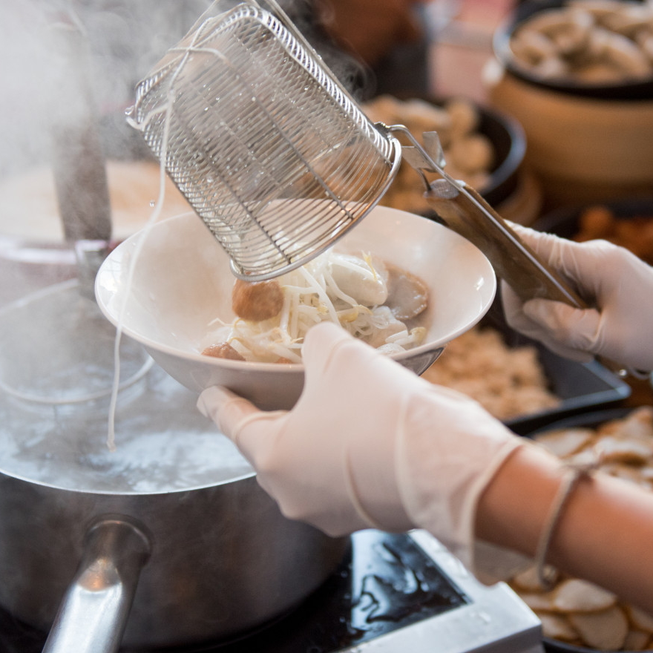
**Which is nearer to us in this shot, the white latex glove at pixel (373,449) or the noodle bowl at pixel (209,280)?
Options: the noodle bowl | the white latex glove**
the white latex glove

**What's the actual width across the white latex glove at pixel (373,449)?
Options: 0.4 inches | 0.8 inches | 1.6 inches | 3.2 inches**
3.2 inches

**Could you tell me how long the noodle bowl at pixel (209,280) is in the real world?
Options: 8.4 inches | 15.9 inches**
8.4 inches

